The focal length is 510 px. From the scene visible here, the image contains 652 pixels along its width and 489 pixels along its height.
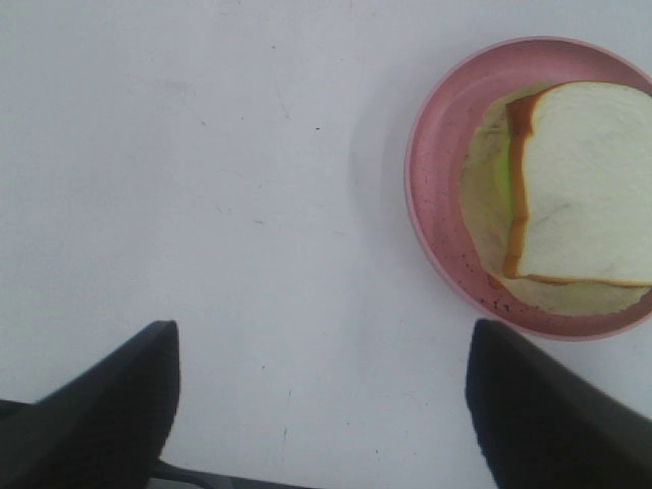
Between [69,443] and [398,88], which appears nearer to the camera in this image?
[69,443]

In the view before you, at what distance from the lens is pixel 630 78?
367 mm

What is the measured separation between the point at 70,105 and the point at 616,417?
37.7 centimetres

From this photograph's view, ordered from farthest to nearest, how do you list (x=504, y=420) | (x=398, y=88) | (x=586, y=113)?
(x=398, y=88), (x=586, y=113), (x=504, y=420)

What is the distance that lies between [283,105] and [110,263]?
163mm

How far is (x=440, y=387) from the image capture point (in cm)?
34.6

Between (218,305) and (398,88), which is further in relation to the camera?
(398,88)

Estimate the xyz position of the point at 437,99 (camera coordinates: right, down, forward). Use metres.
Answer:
(0.078, -0.088, 0.358)

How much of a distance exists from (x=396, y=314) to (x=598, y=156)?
0.541 feet

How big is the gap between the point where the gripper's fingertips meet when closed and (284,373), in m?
0.231

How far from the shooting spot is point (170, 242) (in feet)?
1.145

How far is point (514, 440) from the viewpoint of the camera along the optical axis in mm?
98

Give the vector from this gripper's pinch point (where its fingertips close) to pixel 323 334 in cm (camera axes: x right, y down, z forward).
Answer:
(-0.2, 4.3, 22.6)

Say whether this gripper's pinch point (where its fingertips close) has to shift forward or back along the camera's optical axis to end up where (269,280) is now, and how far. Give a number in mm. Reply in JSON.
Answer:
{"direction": "forward", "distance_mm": 229}

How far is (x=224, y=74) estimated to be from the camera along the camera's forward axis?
372 mm

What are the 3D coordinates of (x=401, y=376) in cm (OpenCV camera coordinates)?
(5.1, 10.2, 34.5)

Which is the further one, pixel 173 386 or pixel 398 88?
pixel 398 88

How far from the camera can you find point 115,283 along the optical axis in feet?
1.123

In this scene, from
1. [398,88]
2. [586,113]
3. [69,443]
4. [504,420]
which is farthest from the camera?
[398,88]

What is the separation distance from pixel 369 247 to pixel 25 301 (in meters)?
0.230

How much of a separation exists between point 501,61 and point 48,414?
1.199 ft

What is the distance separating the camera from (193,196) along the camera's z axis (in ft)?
1.166

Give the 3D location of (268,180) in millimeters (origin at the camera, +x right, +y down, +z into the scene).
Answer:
(-41, -32, 361)

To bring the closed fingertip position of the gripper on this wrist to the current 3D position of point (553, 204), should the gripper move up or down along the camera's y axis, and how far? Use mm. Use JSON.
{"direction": "up", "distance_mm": 45}

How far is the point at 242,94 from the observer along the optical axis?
37.1 cm

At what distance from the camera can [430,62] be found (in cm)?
38.5

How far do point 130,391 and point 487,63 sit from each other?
345 mm
